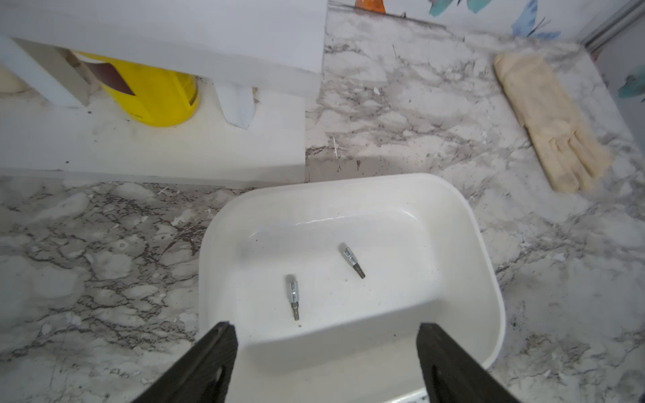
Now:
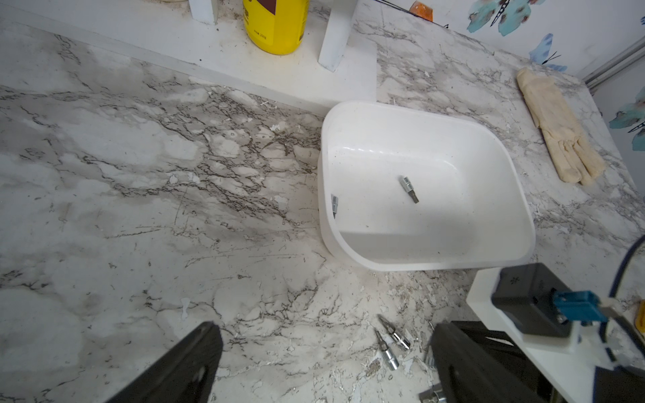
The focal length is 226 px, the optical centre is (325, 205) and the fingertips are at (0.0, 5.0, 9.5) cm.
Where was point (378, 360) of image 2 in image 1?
out of view
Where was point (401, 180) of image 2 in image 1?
[343, 252]
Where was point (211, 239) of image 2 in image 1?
[98, 397]
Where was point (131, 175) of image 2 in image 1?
out of view
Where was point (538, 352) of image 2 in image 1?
out of view
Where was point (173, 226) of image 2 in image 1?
[49, 392]
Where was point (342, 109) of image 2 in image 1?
[235, 206]
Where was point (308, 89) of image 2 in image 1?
[214, 162]
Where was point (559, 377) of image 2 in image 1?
out of view
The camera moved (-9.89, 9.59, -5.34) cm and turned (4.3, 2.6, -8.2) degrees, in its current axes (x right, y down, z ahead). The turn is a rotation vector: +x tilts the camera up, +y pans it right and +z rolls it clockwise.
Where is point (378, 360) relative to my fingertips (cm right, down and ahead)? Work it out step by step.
In image 1: out of view, so can't triangulate
Estimated depth ≈ 22.2 cm
Right of the camera ≈ 5.2 cm
Down from the camera ≈ 14.3 cm
Offset = (right, down, depth) - fingertips = (5.2, 14.3, 22.2) - (0.0, 5.0, 9.5) = (5.2, 9.3, 12.7) cm
Is that point where the fingertips would close? no
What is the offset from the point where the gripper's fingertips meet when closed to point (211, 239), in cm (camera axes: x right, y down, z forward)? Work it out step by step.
In image 1: (98, 397)
Lens distortion: small
With the camera's turn undone = (98, 397) rotated by (-4.3, -2.6, 8.2) degrees = (30, 399)
Parallax in x = 30 - 211 = -181 px
Pixels from centre = 30 - 325 = -295 px
Depth = (focal length × move right - pixels from centre × move ahead) / parallax = (226 × (-9.89) - (-295) × (-5.34)) / (-181) = (-2235.14 - 1575.3) / (-181) = -3810.44 / (-181) = 21.1 cm
Right of the camera ≈ -10.6 cm
Down from the camera ≈ 3.0 cm
Offset = (right, down, depth) - fingertips = (-10.6, 3.0, 21.1) - (0.0, 5.0, 9.5) = (-10.6, -2.0, 11.6) cm
Is that point where the fingertips would close? no
